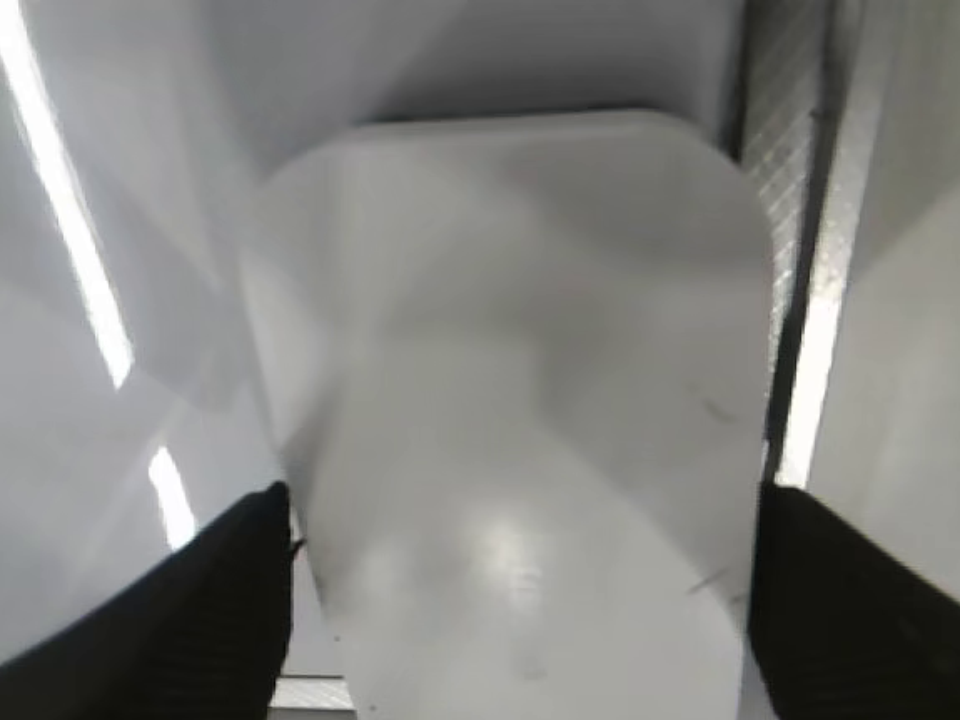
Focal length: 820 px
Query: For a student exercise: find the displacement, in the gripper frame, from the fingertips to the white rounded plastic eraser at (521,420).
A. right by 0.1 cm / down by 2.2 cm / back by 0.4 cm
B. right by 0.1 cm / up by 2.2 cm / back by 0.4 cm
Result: B
